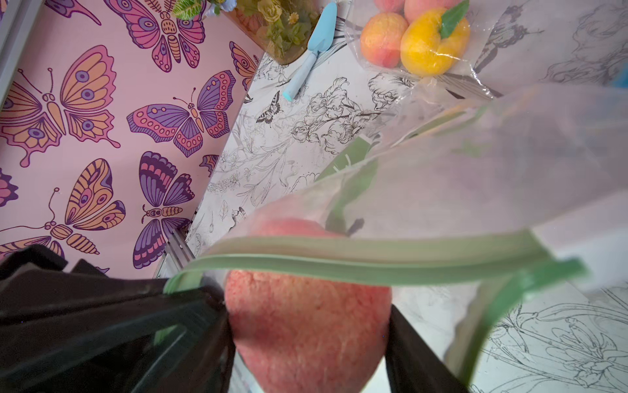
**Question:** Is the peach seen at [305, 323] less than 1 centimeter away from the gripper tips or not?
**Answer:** No.

